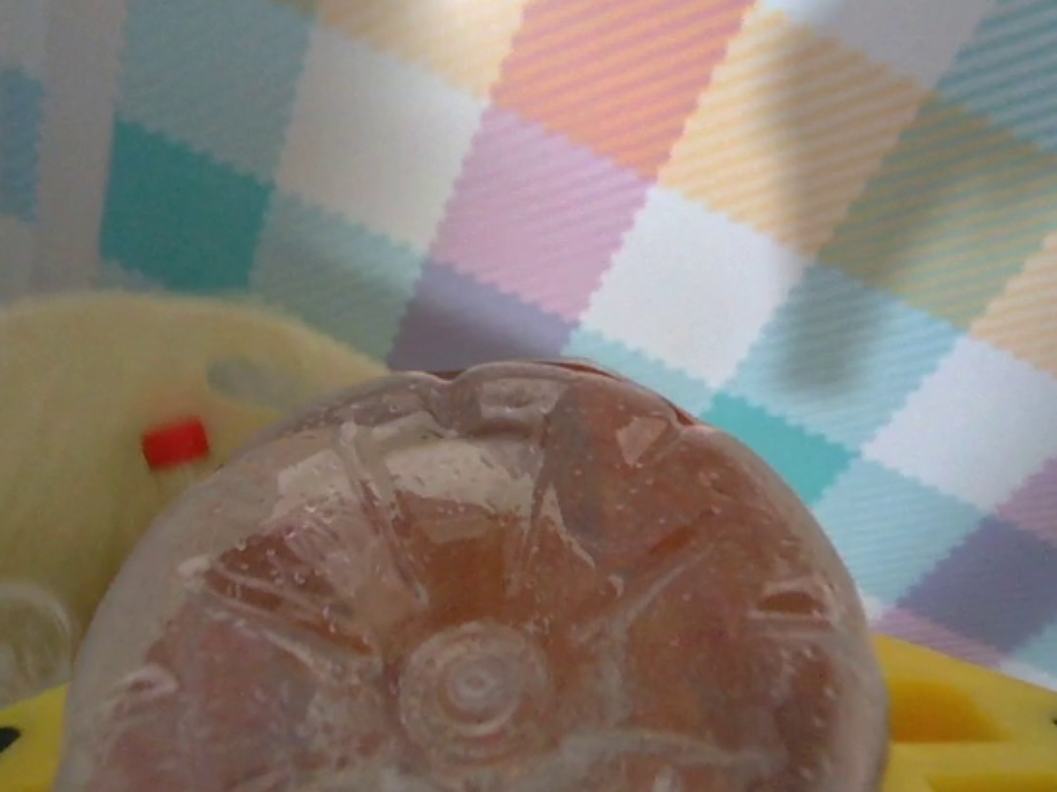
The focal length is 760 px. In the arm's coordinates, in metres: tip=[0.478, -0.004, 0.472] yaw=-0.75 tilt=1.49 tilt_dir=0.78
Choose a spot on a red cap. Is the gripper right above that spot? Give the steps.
Red cap: at (174, 443)
Going straight down, the gripper lands at: (532, 644)
Offset right in the image ≈ -0.096 m
Offset up in the image ≈ 0.234 m
Image right, in the arm's axes = (cos(yaw), sin(yaw)) = (cos(-0.75), sin(-0.75)) = (0.732, -0.682)
Image up, in the arm's axes = (-sin(yaw), cos(yaw)) = (0.682, 0.732)
Move = offset right × image right + offset up × image up = -0.096 × (0.732, -0.682) + 0.234 × (0.682, 0.732) = (0.089, 0.237) m
New position = tip + move = (0.478, -0.004) + (0.089, 0.237) = (0.567, 0.233) m
Distance to move = √(0.089² + 0.237²) = 0.253 m
Lined up (within 0.02 m)? 0.253 ≥ 0.02, so no
